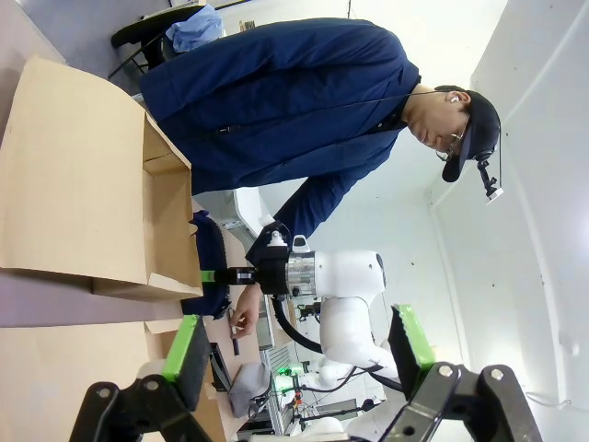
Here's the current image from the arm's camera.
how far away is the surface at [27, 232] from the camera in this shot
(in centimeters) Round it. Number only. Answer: 21
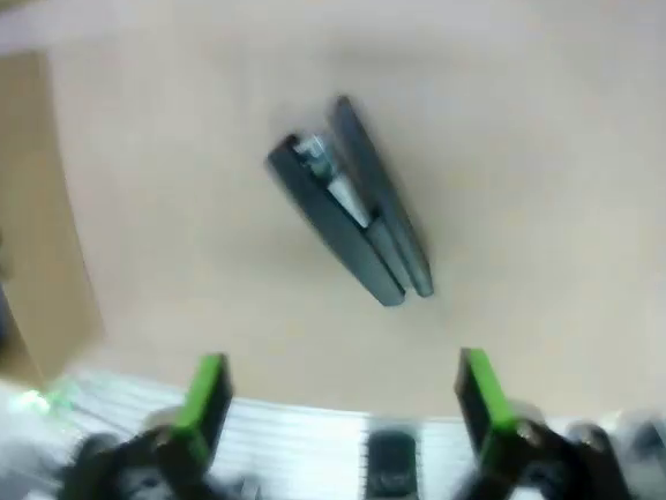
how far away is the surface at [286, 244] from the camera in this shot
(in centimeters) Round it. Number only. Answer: 26
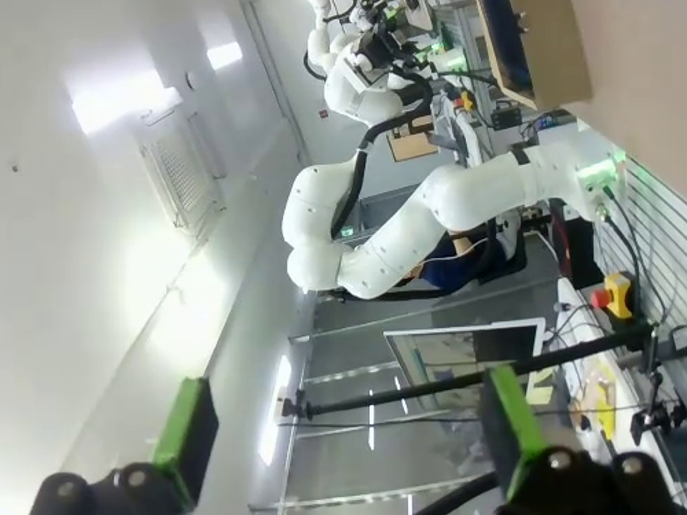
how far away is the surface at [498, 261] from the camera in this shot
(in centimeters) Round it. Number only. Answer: 290
